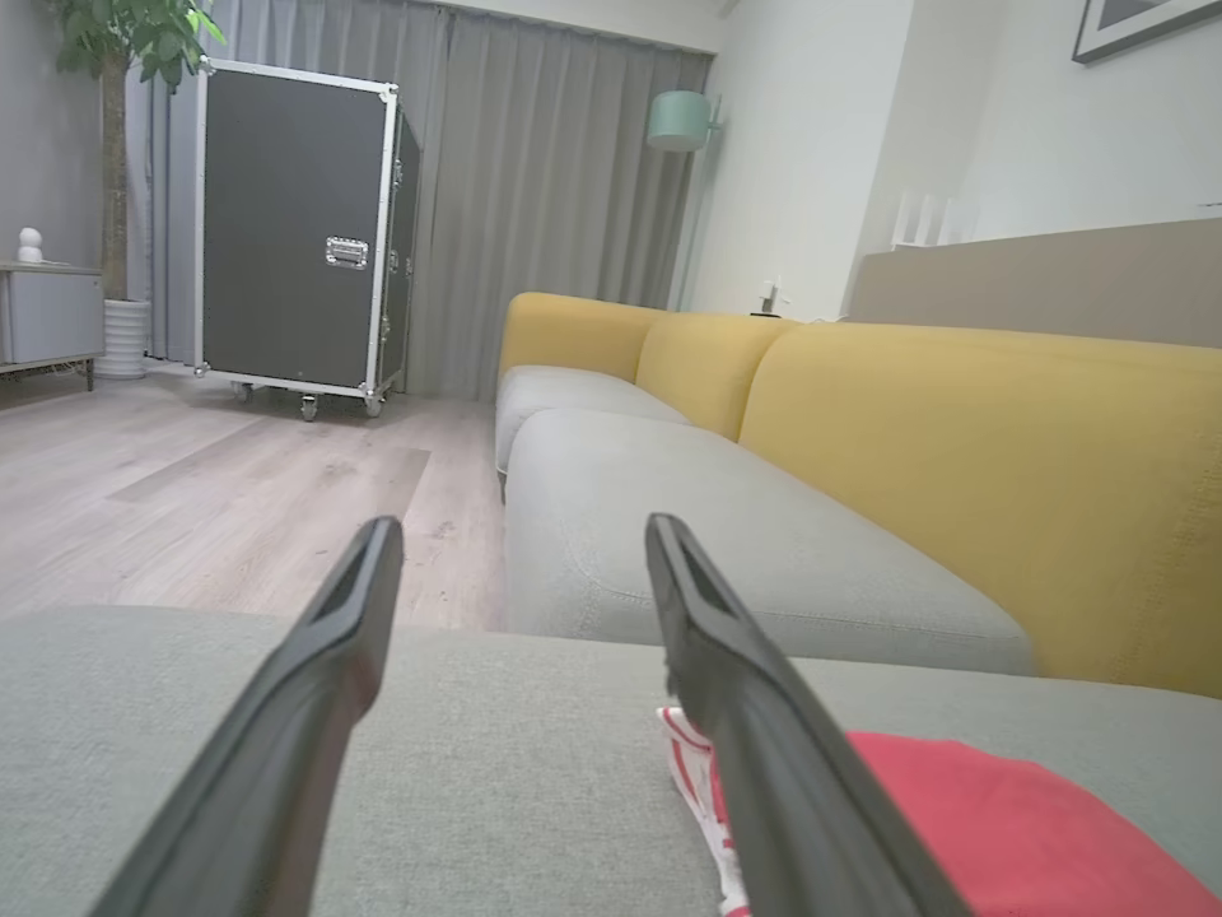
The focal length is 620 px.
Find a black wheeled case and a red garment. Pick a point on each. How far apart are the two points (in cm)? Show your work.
Black wheeled case: pixel (298, 228), depth ≈ 235.7 cm
Red garment: pixel (1017, 827), depth ≈ 25.9 cm
Gap across the image ≈ 155.1 cm
Depth gap = 235.7 - 25.9 = 209.8 cm
Distance = √(gap across the image² + depth gap²) = √(155.1² + 209.8²) = 260.9 cm
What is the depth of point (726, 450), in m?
1.355
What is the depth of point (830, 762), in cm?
6.2
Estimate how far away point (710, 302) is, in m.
2.902
